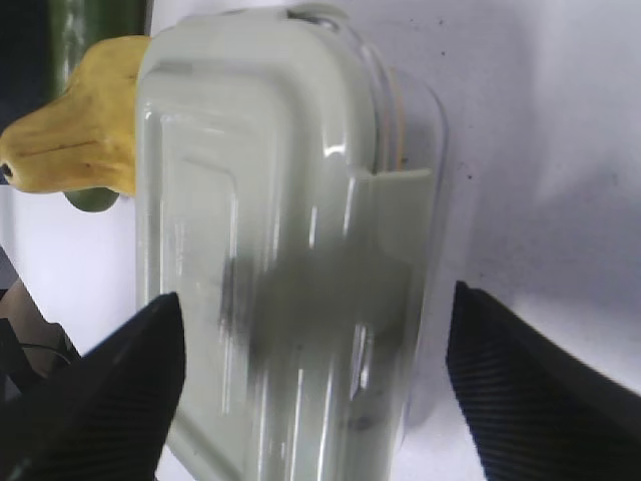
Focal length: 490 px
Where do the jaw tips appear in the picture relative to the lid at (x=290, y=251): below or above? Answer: Below
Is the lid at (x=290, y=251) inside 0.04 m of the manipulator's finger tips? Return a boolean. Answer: True
